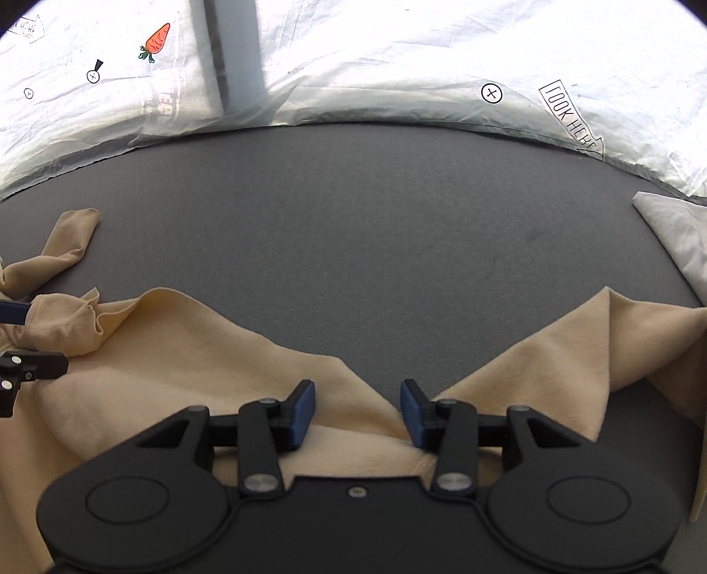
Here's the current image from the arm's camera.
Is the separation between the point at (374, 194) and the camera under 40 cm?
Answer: yes
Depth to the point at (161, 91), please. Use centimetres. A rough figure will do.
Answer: The depth is 32 cm.
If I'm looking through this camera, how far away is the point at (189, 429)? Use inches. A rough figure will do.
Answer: That's 3 in.
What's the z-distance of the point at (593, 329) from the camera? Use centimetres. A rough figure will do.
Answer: It's 13 cm away.
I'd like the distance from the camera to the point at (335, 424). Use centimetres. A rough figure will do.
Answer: Somewhere near 13 cm.
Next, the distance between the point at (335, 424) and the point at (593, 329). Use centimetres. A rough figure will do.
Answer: Estimated: 13 cm.
